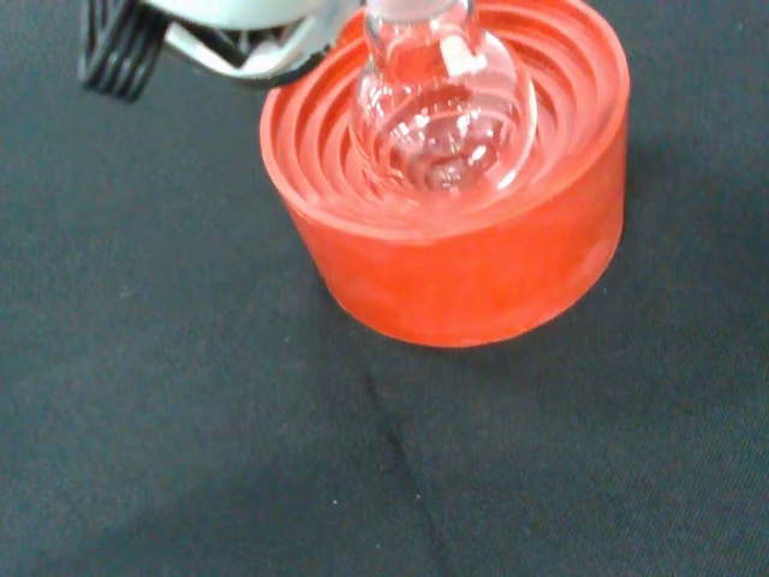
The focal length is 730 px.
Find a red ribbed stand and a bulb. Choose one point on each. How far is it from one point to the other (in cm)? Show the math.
Red ribbed stand: at (476, 269), depth ≈ 17.2 cm
Bulb: at (445, 111), depth ≈ 17.9 cm
Offset across the image ≈ 3.9 cm
Depth offset = 17.9 − 17.2 = 0.7 cm
Total distance = √(offset across the image² + depth offset²) = √(3.9² + 0.7²) = 4.0 cm
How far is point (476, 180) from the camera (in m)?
0.18
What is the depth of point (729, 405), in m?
0.18
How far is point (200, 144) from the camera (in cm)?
27.6
